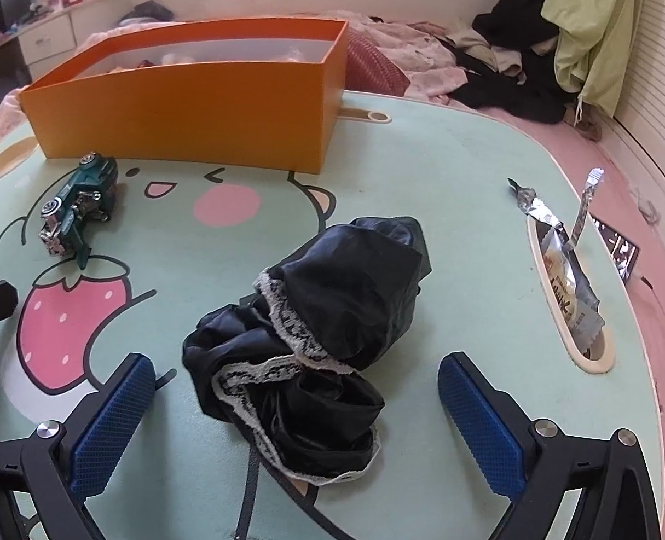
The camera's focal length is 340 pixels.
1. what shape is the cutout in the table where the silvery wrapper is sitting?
a long oval
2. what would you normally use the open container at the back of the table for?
holding or storing things
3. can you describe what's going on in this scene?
a gripper with blue pads is over a pale green table printed with cartoon drawings, with a bunched-up shiny black cloth item with lace trim between its jaws. an open orange box, a small dark green toy-like object and a silvery wrapper are also on the table. behind it there's a pink floor with clothes and fabric piled up.
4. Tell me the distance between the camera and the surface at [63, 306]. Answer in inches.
4.8 in
